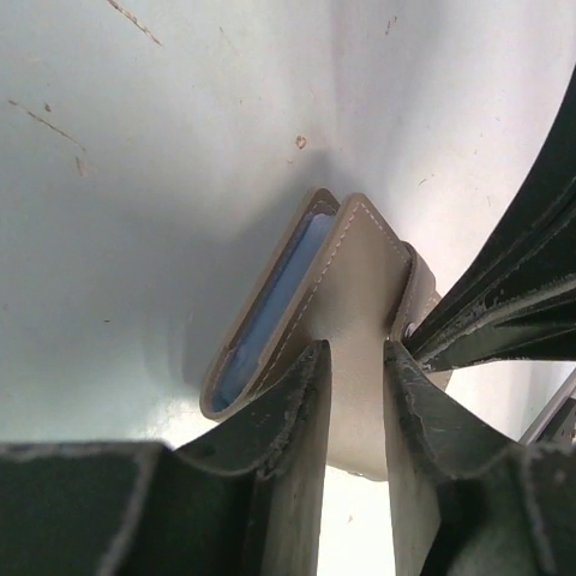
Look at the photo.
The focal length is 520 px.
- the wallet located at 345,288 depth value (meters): 0.152
